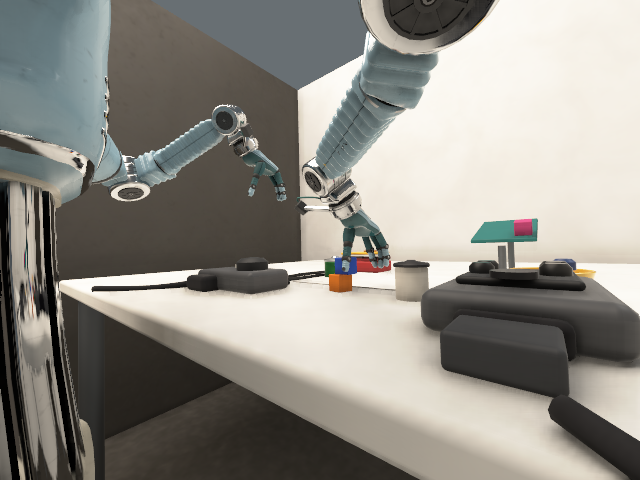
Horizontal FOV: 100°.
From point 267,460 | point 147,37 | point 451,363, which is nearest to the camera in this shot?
point 451,363

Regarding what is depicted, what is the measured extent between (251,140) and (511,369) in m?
0.663

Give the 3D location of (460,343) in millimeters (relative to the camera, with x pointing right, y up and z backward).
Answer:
(97, -71, -187)

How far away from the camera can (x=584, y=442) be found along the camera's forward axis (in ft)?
0.382

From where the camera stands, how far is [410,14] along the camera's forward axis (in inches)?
7.21

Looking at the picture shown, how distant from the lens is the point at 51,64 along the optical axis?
219 mm

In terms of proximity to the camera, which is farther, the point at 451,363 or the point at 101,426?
the point at 101,426

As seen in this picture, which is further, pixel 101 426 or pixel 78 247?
pixel 78 247

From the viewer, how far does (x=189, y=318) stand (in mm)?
365

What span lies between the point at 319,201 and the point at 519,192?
1285 mm

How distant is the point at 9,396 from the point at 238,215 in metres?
1.647

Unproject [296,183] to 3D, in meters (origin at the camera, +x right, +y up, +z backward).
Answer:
(-0.196, 0.472, -2.265)

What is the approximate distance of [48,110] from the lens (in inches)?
8.57

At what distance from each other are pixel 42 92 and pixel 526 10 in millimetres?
1936

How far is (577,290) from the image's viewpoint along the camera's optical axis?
0.249m

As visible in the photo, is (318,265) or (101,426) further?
(318,265)

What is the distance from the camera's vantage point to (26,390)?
0.229 m

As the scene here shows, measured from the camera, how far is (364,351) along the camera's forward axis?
0.235 metres

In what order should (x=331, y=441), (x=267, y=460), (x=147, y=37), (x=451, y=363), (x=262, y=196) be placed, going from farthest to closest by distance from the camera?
1. (x=262, y=196)
2. (x=147, y=37)
3. (x=331, y=441)
4. (x=267, y=460)
5. (x=451, y=363)

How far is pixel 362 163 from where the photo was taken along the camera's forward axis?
6.257 ft

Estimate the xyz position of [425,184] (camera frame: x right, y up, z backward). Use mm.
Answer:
(634, 333, -1628)

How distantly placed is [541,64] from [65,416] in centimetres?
193.8

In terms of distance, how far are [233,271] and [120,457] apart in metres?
1.186
